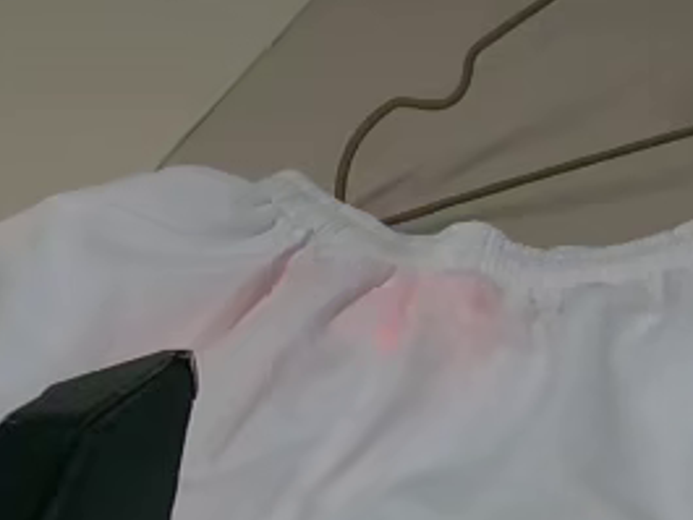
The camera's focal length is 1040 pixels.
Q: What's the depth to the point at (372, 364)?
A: ~35.1 centimeters.
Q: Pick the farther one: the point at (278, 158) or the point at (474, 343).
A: The point at (278, 158).
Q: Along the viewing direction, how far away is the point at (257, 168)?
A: ~50.8 centimeters.
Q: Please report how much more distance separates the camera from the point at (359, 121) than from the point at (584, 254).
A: ~14.5 centimeters.
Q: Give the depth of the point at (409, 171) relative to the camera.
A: ~48.0 centimeters.
